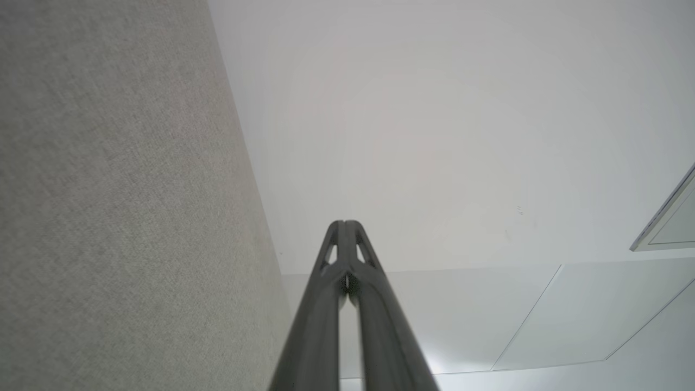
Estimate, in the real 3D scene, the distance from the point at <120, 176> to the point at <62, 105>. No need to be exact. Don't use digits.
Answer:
five centimetres
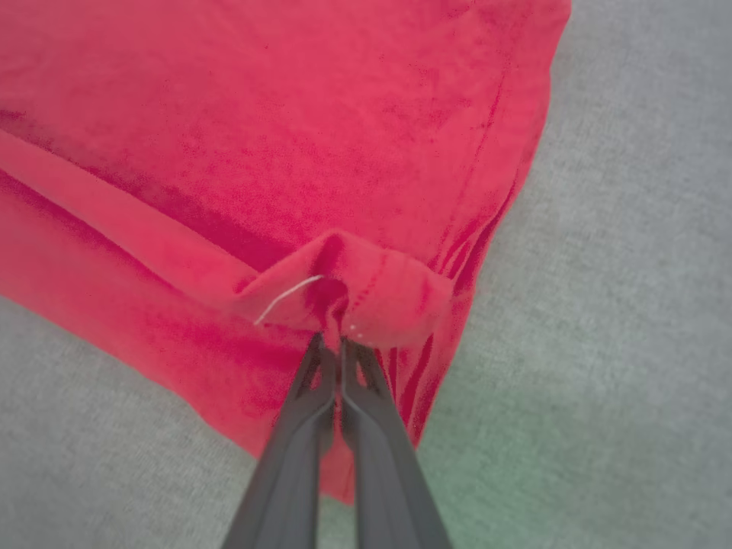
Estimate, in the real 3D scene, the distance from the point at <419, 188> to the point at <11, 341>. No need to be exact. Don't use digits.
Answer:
nineteen centimetres
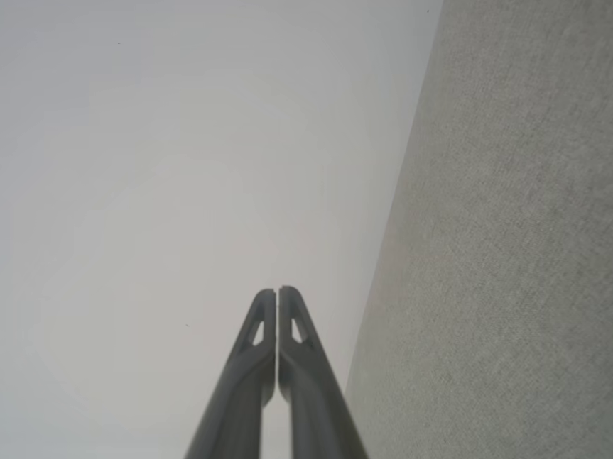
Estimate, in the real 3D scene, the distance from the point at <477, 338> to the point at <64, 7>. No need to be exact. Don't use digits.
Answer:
fifty-seven centimetres
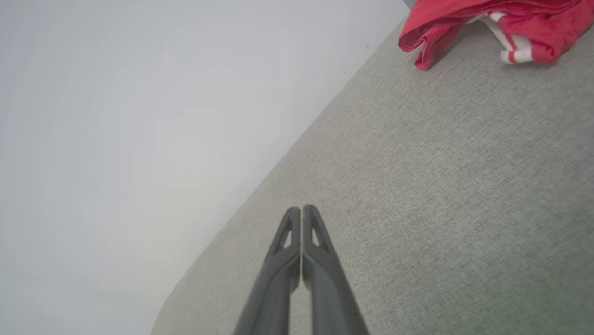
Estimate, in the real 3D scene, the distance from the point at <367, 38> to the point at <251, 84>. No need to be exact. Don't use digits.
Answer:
twenty-six centimetres
